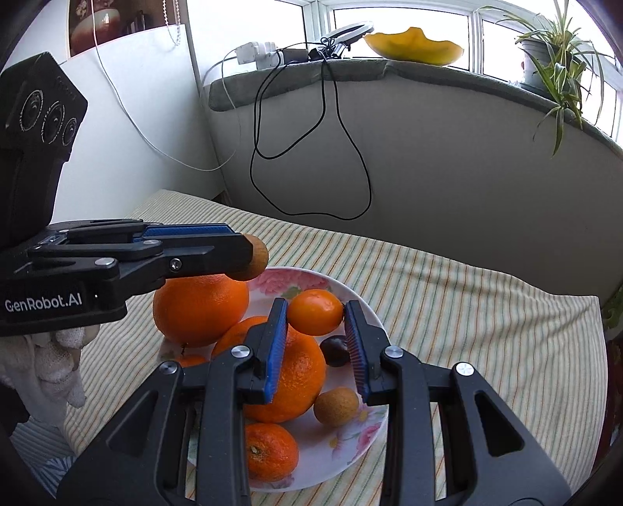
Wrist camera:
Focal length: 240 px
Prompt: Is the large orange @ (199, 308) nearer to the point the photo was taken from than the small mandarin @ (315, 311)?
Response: No

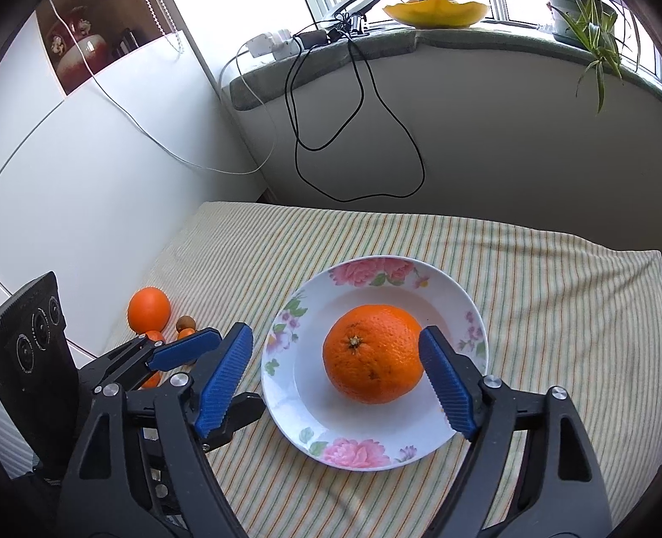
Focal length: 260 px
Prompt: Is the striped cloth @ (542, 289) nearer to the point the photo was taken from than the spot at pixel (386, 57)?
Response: Yes

